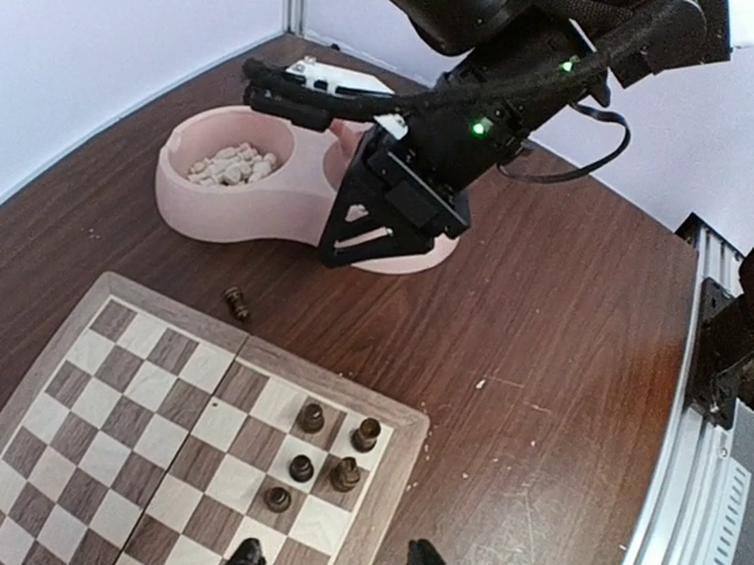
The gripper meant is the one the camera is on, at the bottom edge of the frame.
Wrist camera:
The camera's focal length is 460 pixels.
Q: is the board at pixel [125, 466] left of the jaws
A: Yes.
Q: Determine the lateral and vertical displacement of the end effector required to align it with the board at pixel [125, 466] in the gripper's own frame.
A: 140 mm to the left; 113 mm down.
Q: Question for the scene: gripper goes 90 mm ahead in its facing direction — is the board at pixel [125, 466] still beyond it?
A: Yes.
